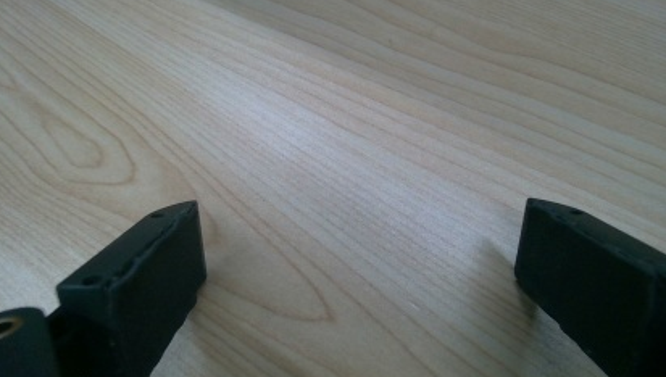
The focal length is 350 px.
**From the camera, how far is the surface at <642, 161>? No need to be exact.**
12 centimeters.

**How far is the surface at <457, 57> from me, looking through this camera? No need to be exact.**
14 centimeters.

**How far is the surface at <507, 298> from me, looking through this camera? No need to be exact.**
10 centimeters.

